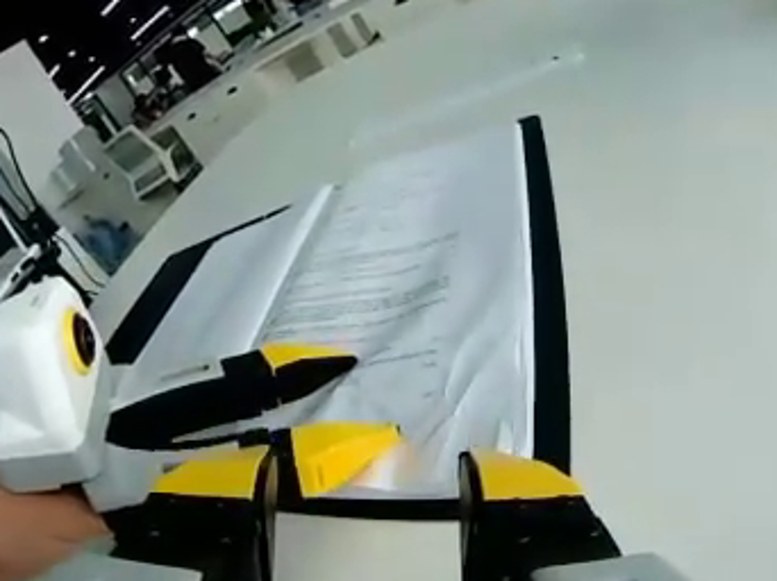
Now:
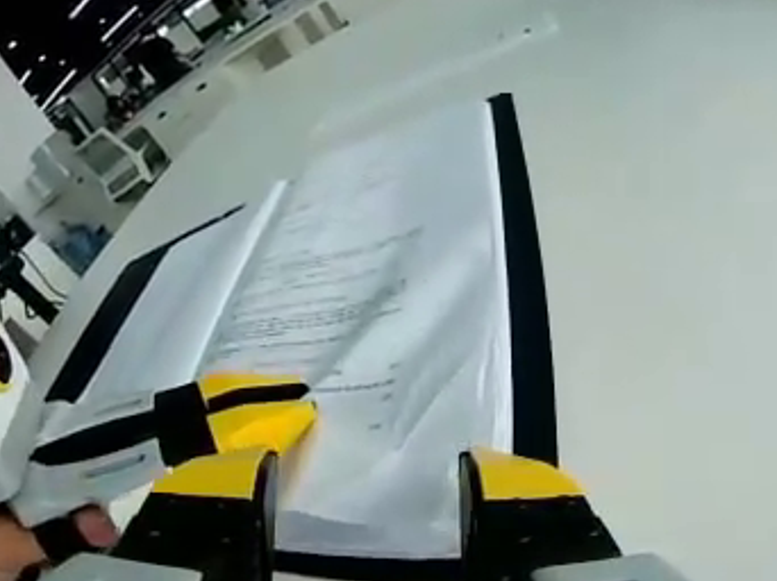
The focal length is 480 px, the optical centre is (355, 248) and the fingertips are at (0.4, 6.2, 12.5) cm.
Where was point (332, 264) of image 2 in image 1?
[378, 260]
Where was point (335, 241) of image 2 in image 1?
[379, 241]
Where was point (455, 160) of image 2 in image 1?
[489, 175]
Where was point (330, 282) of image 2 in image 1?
[376, 276]
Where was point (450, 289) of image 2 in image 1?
[485, 285]
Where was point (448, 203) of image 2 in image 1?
[483, 213]
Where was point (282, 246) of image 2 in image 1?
[331, 243]
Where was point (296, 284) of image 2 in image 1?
[345, 277]
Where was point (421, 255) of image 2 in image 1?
[459, 256]
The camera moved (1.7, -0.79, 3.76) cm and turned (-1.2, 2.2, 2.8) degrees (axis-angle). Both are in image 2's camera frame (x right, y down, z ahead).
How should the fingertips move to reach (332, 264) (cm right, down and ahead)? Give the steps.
In image 1: (378, 260)
Lens distortion: small
Corrected for the turn = (378, 260) rotated by (1.2, -2.2, -2.8) degrees = (360, 249)
Disparity in x = 360 − 332 = 28 px
Pixels from centre = 360 − 355 = 5 px
Depth = (focal length × move right − pixels from centre × move ahead) / disparity = (480 × 1.7 − 5 × 3.76) / 28 = (816 − 18.8) / 28 = 797.2 / 28 = 28.5 cm
Right of the camera = (x − centre x) × depth / focal length = (332 − 355) × 28.5 / 480 = -1.4 cm
Down from the camera = (y − centre y) × depth / focal length = (264 − 248) × 28.5 / 480 = 0.9 cm
From the fingertips = (right, down, depth) − fingertips = (-1.4, 0.9, 28.5) − (0.4, 6.2, 12.5) = (-1.8, -5.3, 16.0) cm
Would the fingertips close on that exact spot? no
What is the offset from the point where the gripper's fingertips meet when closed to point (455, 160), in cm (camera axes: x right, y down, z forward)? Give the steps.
In image 1: (489, 175)
Lens distortion: too large to triangulate
Estimated depth ≈ 29.5 cm
Right of the camera ≈ 6.3 cm
Down from the camera ≈ -5.6 cm
From the fingertips = (right, down, depth) − fingertips = (6.3, -5.6, 29.5) − (0.4, 6.2, 12.5) = (5.9, -11.8, 17.0) cm
Would the fingertips close on that exact spot? no
